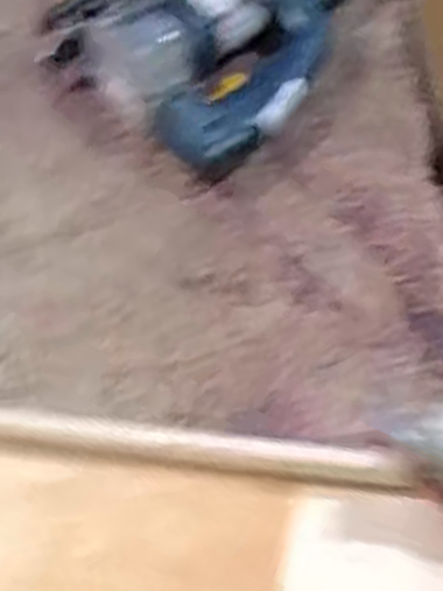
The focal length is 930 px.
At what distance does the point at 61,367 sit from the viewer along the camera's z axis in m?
0.728

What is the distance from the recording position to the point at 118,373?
0.723 metres

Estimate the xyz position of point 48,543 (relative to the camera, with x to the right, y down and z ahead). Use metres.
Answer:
(-0.113, 0.161, 0.597)

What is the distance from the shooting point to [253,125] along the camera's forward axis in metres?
0.791

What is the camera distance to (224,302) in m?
0.743

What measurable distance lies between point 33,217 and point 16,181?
0.045 metres

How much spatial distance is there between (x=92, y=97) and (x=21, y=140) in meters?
0.108

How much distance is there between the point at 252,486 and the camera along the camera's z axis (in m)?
0.593

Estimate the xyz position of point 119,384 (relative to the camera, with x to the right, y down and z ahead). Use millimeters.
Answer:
(-78, 69, 720)

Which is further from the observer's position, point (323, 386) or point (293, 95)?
point (293, 95)

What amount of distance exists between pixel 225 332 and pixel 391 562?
24.6 cm

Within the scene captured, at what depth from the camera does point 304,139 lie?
82.3 centimetres

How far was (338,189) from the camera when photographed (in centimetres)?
80.2

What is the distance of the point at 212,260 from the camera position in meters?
0.756

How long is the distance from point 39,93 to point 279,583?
21.22 inches

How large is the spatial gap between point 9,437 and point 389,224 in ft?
1.156

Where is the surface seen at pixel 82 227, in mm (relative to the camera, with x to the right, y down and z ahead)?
(-114, -53, 794)

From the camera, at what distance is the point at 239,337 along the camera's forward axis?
2.386 ft

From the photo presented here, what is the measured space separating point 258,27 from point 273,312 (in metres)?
0.253
